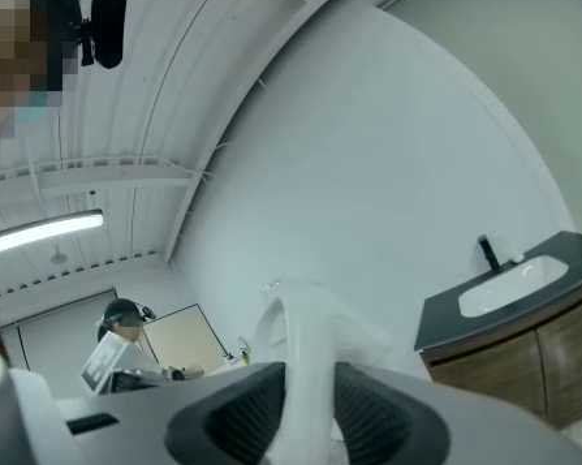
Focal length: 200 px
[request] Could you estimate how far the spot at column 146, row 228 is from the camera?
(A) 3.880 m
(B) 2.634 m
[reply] B
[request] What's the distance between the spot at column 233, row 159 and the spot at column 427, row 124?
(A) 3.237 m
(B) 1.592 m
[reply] B
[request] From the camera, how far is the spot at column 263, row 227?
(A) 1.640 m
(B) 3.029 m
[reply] A
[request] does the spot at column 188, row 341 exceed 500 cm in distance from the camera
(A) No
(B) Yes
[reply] A
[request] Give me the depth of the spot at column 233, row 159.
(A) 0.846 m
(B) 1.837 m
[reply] B
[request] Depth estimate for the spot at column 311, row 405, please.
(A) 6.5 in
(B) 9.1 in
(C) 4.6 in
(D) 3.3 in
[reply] D
